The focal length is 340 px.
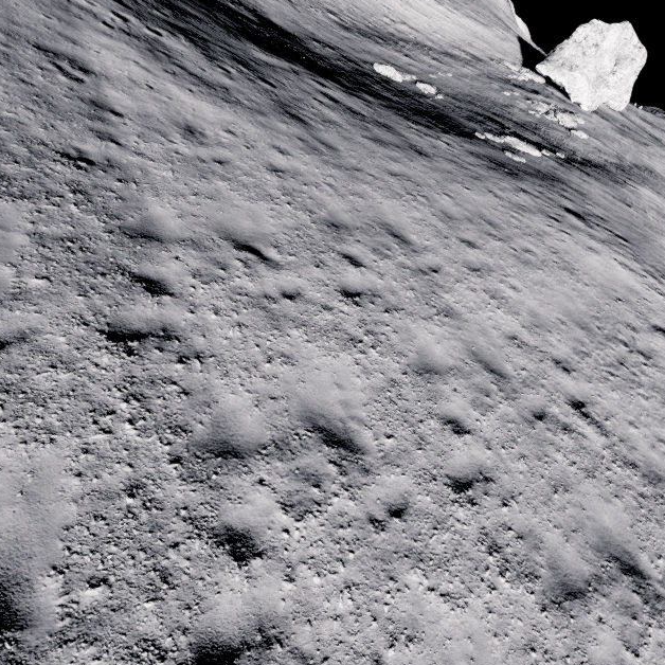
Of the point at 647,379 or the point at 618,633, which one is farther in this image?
the point at 647,379

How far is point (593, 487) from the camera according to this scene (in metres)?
6.79

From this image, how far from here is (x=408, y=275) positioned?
822 cm

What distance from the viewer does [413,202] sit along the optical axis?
1021 cm

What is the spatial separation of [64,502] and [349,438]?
3686 mm

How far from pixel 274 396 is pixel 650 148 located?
46647 mm

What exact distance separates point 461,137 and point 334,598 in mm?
17915

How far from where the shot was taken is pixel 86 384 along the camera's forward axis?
14.7 ft

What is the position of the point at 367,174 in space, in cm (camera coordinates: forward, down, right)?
(1032, -483, 108)

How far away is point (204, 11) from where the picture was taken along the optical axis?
565 inches

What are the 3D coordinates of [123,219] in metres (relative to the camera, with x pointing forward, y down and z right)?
(6.15, -2.04, -3.79)

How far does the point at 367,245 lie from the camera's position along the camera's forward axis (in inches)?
328

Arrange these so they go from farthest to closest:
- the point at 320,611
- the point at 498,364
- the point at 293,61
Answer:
the point at 293,61 > the point at 498,364 > the point at 320,611

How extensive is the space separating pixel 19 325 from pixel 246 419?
10.7 ft

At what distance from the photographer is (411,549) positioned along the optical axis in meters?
4.94

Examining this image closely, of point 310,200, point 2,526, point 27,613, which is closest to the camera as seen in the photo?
point 27,613

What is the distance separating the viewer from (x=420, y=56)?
2716cm

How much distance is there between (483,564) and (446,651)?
1.28 m

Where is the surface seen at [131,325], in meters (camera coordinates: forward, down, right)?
(5.13, -0.10, -3.04)

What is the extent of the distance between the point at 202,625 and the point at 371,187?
393 inches

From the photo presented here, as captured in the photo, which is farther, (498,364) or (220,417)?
(498,364)

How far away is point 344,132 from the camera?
37.9 feet
